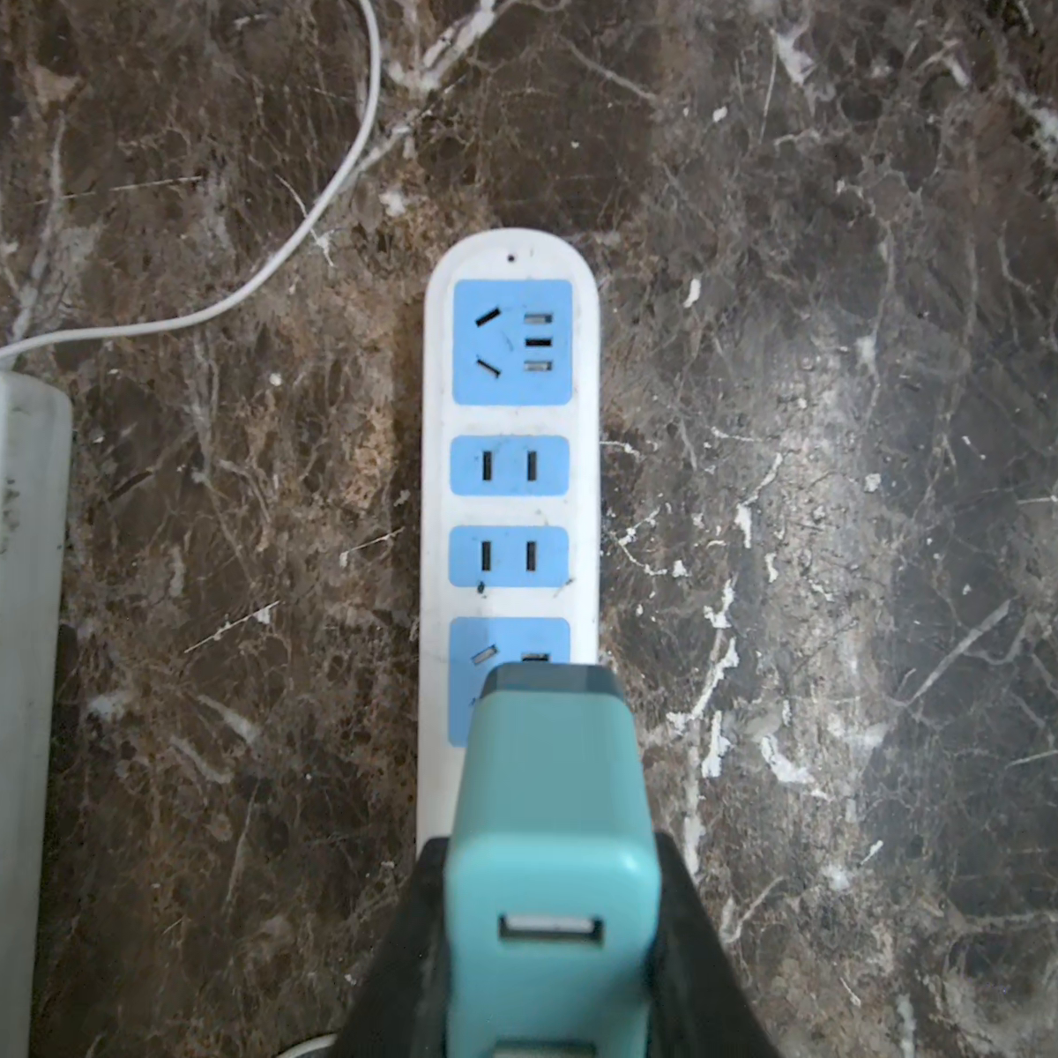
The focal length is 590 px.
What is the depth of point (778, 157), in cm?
19.7
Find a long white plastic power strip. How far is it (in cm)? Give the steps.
Position in the image: (514, 365)
Edges: (422, 538), (599, 541)
Apparent span = √((599 - 422)² + (541 - 538)²) = 177 px
Real span ≈ 5.0 cm
Distance = focal length · real span / apparent span = 590 · 5.0 / 177 = 16.7 cm
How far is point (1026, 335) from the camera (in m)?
0.19
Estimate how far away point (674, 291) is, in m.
0.20
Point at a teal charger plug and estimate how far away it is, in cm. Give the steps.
Position in the image: (549, 897)
Edges: (447, 860), (658, 860)
Apparent span = 658 - 447 = 211 px
Real span ≈ 2.4 cm
Distance = focal length · real span / apparent span = 590 · 2.4 / 211 = 6.7 cm
